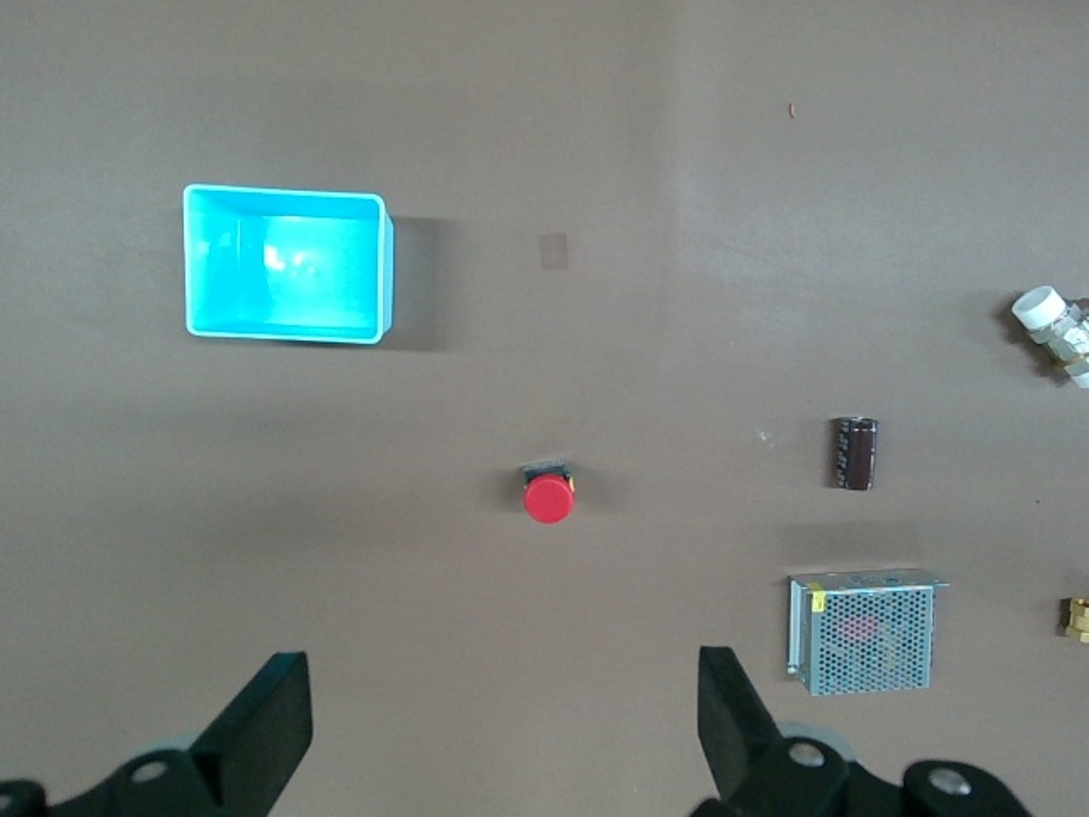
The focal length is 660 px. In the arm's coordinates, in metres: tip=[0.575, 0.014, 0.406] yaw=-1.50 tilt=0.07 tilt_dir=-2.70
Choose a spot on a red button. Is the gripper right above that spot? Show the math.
Red button: pixel (550, 494)
Spot straight below the gripper: (526, 415)
Error right in the picture ≈ 0.018 m
Error up in the picture ≈ -0.050 m
Picture right, in the arm's axes = (cos(yaw), sin(yaw)) = (cos(-1.50), sin(-1.50)) = (0.071, -0.997)
Picture up, in the arm's axes = (-sin(yaw), cos(yaw)) = (0.997, 0.071)
Move = error right × picture right + error up × picture up = 0.018 × (0.071, -0.997) + (-0.050) × (0.997, 0.071) = (-0.049, -0.021) m
New position = tip + move = (0.575, 0.014) + (-0.049, -0.021) = (0.526, -0.007) m
Distance to move = √((-0.049)² + (-0.021)²) = 0.053 m
Lined up (within 0.02 m)? 0.053 ≥ 0.02, so no
